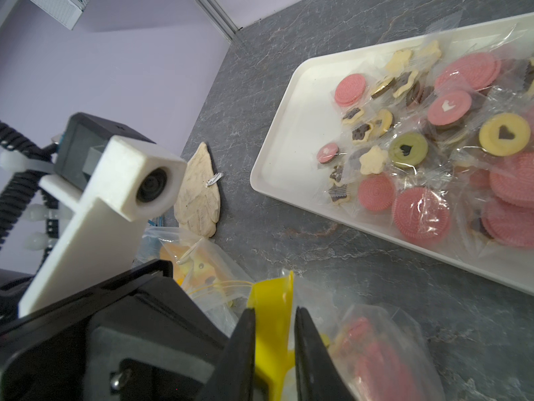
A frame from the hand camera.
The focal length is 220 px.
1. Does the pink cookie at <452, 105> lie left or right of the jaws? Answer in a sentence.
Compared with the jaws, the pink cookie at <452, 105> is off to the right.
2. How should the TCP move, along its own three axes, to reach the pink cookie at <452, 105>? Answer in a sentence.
In the end effector's frame, the offset from the fingertips to the pink cookie at <452, 105> is 6.0 inches right, 2.6 inches up and 5.6 inches forward.
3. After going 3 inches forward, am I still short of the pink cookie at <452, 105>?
Yes.
